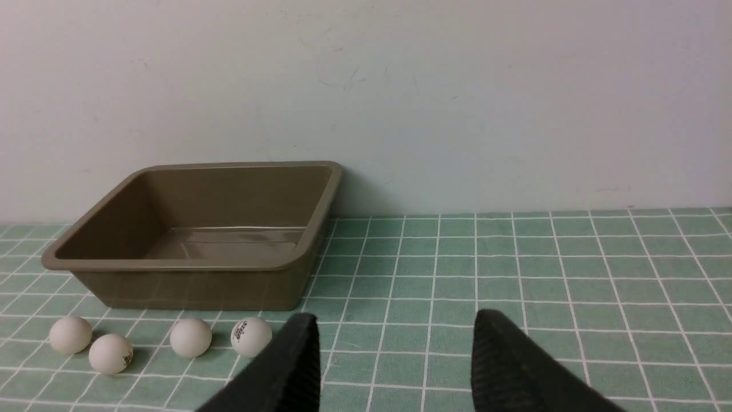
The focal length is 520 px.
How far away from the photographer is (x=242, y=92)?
65.8 centimetres

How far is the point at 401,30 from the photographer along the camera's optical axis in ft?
1.927

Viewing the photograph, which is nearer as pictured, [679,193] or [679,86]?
[679,86]

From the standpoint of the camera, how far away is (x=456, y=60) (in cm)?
60.0

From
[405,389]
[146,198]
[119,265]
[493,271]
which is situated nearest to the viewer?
[405,389]

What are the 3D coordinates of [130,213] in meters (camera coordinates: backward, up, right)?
(-0.686, 0.002, -0.324)

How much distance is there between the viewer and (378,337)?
54.1cm

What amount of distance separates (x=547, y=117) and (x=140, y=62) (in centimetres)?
50.7

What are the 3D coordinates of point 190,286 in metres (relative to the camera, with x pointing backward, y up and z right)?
(-0.570, -0.078, -0.204)

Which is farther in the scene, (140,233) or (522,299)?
(140,233)

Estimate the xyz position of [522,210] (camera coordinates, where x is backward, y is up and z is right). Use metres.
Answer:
(-0.703, 0.006, 0.198)

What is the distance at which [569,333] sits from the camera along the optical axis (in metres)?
0.511

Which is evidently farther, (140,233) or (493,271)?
(140,233)

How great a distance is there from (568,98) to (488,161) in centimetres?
12.1

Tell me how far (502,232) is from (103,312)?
507mm

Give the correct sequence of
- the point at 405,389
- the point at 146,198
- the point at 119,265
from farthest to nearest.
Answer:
the point at 146,198
the point at 119,265
the point at 405,389

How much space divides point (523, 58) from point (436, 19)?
4.27 inches

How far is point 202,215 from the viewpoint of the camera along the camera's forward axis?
29.43 inches

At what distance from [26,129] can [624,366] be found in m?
0.809

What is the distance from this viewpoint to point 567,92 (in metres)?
0.604

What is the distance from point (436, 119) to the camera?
0.645 m

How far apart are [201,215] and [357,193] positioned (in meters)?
0.229

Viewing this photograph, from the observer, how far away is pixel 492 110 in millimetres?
628
